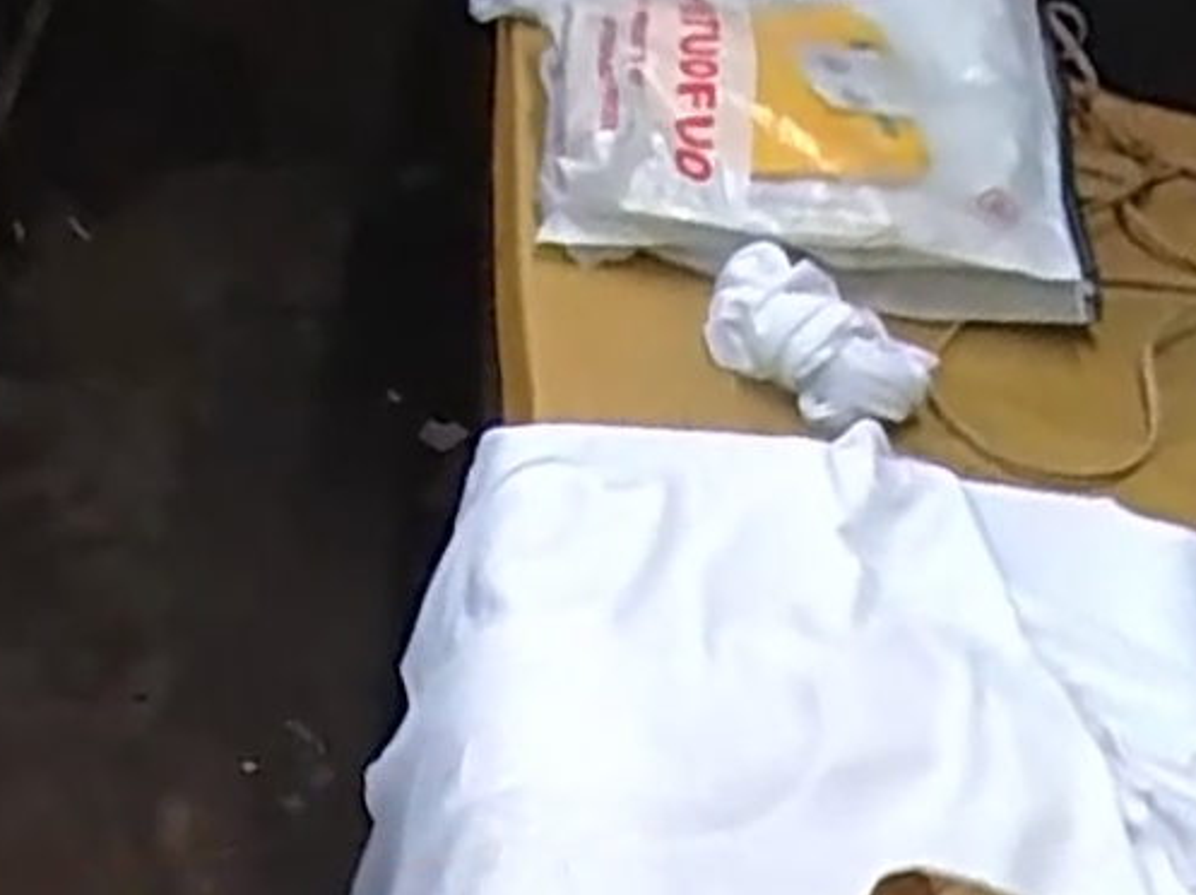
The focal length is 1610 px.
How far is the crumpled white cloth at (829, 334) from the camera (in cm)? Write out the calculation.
Edge pixels: (717, 275), (924, 409)
Real size ≈ 16.9 cm
Size in the image = √((924 − 717)² + (409 − 275)²) = 247 px
Distance = focal length × real size ÷ size in the image = 1610 × 16.9 ÷ 247 = 110.2 cm
